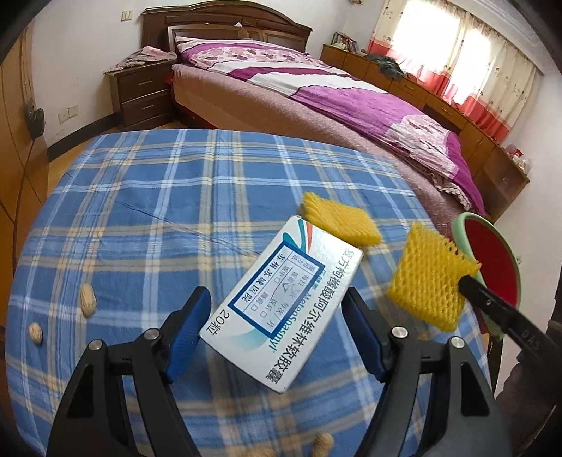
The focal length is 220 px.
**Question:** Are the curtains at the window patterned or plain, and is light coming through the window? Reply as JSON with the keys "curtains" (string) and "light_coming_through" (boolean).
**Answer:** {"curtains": "patterned", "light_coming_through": true}

**Question:** Next, the distance between the desk located at [146, 196] and the white medicine box located at [284, 302]. Give it in cm.
**Answer:** 19 centimetres

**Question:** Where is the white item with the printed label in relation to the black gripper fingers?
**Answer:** It is between the two black gripper fingers.

**Question:** how far is the surface at [414, 300] from the surface at [168, 280] in real life
Give it in cm.
**Answer:** 20 centimetres

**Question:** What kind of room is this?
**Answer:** It is a bedroom with a wooden-framed bed in the background.

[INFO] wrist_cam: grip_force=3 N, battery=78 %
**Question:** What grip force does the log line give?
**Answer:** The log line gives a grip force of 3 N.

